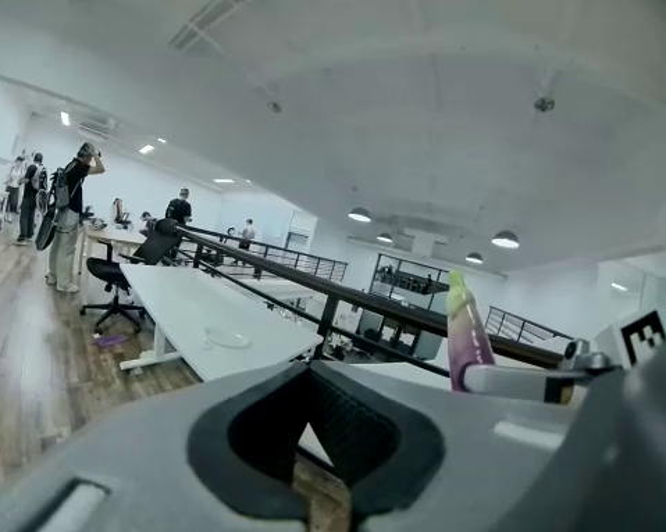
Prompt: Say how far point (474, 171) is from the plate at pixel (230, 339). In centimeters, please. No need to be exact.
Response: Estimated: 498 cm.

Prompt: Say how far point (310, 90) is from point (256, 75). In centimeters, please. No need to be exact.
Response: Estimated: 91 cm.

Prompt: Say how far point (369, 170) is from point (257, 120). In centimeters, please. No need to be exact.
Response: Estimated: 294 cm.

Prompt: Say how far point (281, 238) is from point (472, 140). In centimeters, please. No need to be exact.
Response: Estimated: 627 cm.

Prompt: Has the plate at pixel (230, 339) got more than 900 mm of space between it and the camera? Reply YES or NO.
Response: NO

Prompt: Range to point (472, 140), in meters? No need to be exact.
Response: I'd say 2.96 m.

